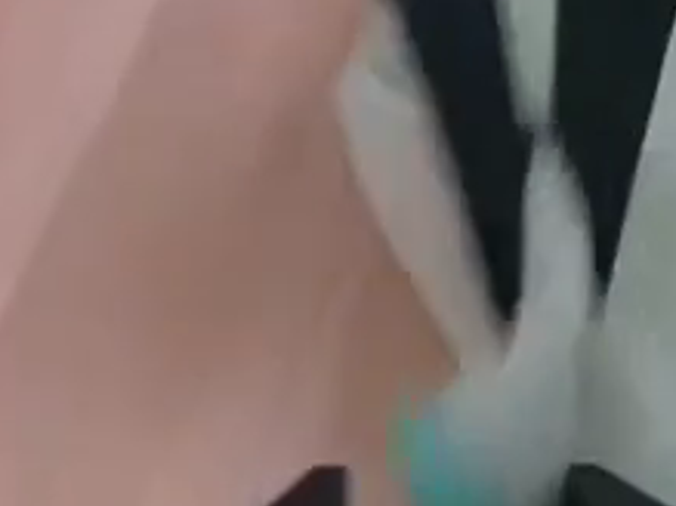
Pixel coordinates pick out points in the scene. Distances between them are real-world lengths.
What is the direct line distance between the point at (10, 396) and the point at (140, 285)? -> ~3.7 cm.
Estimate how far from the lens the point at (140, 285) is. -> ~22.4 cm.
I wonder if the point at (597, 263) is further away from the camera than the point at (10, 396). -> No.
